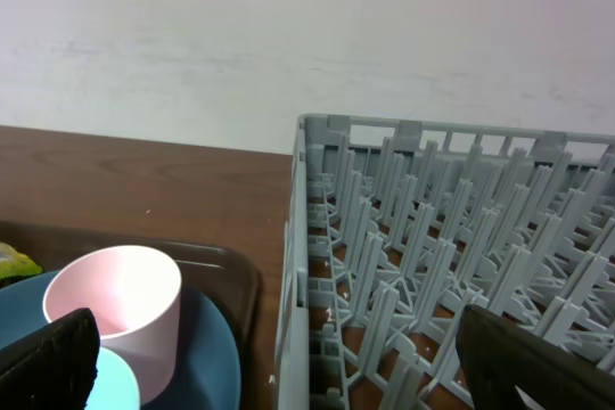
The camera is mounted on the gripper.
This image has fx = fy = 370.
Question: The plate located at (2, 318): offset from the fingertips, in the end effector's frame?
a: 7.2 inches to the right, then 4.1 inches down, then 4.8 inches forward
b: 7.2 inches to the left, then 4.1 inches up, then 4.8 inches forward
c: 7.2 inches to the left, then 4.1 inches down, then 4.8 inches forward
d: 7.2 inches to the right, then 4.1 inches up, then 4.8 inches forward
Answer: c: 7.2 inches to the left, then 4.1 inches down, then 4.8 inches forward

